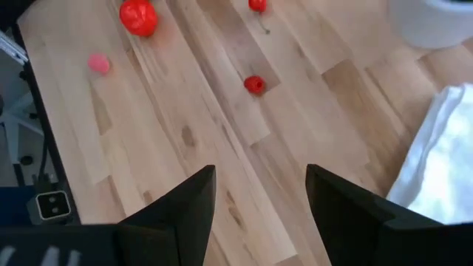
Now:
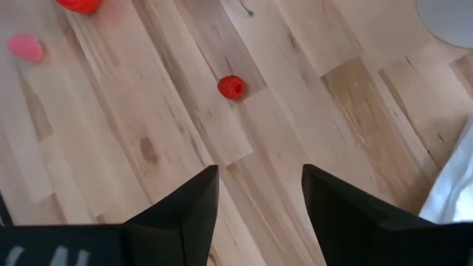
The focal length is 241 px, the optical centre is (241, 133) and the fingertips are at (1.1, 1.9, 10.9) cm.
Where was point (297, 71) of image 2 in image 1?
[303, 71]
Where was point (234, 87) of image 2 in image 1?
[256, 84]
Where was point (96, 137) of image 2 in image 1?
[147, 129]
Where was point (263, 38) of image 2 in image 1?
[277, 49]
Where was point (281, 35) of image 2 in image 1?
[290, 46]
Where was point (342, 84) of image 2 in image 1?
[337, 79]
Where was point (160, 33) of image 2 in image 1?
[199, 48]
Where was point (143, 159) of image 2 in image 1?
[184, 145]
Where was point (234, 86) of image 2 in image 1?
[256, 83]
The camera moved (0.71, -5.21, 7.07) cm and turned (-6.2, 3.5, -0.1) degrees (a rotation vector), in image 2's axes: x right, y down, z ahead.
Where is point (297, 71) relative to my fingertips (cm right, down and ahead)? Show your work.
Match in image 1: (303, 71)
Lens distortion: small
Without the rotation = (303, 71) rotated by (6.2, -3.5, 0.1) degrees = (289, 43)
Parallax in y = 43 - 71 = -28 px
Pixels from centre = 43 - 133 = -90 px
Depth = (focal length * move down - pixels from centre * move ahead) / parallax = (241 * (-5.21) - (-90) * 7.07) / (-28) = (-1255.61 - (-636.3)) / (-28) = -619.31 / (-28) = 22.1 cm
Right of the camera = (x - centre x) * depth / focal length = (297 - 241) * 22.1 / 241 = 5.1 cm
Down from the camera = (y - centre y) * depth / focal length = (71 - 133) * 22.1 / 241 = -5.7 cm
Offset = (right, down, depth) - fingertips = (5.1, -5.7, 22.1) - (1.1, 1.9, 10.9) = (4.0, -7.6, 11.2) cm
Would closing now pinch that exact spot? no
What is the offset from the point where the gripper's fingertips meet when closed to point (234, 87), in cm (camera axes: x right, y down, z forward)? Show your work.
Match in image 1: (256, 84)
Lens distortion: small
Without the rotation = (256, 84) rotated by (6.2, -3.5, 0.1) degrees = (242, 56)
Parallax in y = 56 - 87 = -31 px
Pixels from centre = 56 - 133 = -77 px
Depth = (focal length * move down - pixels from centre * move ahead) / parallax = (241 * (-5.21) - (-77) * 7.07) / (-31) = (-1255.61 - (-544.39)) / (-31) = -711.22 / (-31) = 22.9 cm
Right of the camera = (x - centre x) * depth / focal length = (234 - 241) * 22.9 / 241 = -0.7 cm
Down from the camera = (y - centre y) * depth / focal length = (87 - 133) * 22.9 / 241 = -4.4 cm
Offset = (right, down, depth) - fingertips = (-0.7, -4.4, 22.9) - (1.1, 1.9, 10.9) = (-1.8, -6.3, 12.0) cm
Would closing now pinch that exact spot? no
